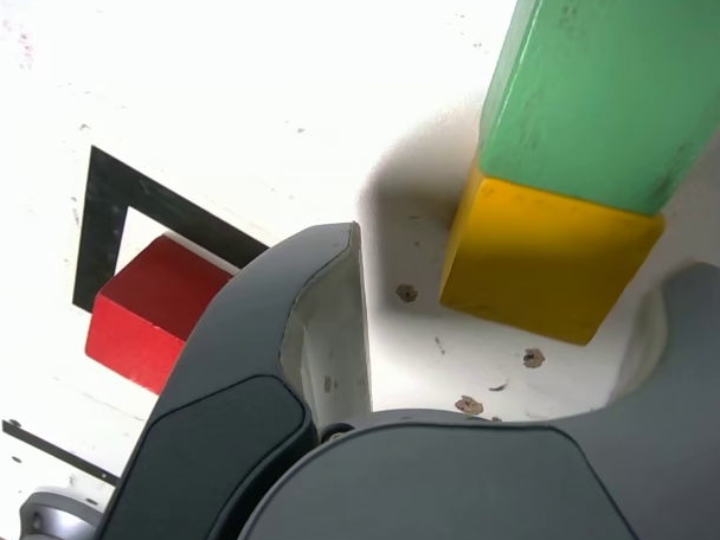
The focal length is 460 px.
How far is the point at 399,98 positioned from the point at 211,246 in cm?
9.6

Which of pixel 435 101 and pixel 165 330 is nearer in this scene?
pixel 435 101

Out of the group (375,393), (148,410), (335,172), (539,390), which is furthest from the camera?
(148,410)

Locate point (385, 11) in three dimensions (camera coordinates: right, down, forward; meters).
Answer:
(0.007, -0.069, 0.123)

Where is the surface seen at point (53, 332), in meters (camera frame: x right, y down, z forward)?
(-0.167, 0.034, 0.248)

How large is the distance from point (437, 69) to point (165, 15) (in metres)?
0.083

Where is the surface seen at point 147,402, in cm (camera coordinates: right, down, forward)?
(-12.4, 7.7, 26.6)

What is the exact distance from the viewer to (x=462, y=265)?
0.115 metres

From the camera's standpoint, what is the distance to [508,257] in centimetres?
11.1

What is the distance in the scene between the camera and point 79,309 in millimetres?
230

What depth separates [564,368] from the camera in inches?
7.03

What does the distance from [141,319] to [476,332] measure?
0.122 metres

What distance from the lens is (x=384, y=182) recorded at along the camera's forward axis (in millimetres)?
152

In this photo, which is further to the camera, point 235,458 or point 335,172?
point 335,172

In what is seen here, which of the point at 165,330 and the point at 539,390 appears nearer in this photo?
the point at 165,330

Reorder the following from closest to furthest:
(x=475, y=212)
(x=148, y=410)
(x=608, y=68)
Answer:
(x=608, y=68) → (x=475, y=212) → (x=148, y=410)

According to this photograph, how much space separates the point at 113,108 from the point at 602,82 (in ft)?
0.499

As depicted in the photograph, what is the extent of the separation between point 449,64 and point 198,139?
0.087m

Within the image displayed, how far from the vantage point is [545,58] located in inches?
3.37

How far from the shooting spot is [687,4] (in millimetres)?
77

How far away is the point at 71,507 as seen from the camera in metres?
0.383

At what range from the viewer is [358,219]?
0.162m

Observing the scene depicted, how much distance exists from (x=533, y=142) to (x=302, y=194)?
0.087 metres
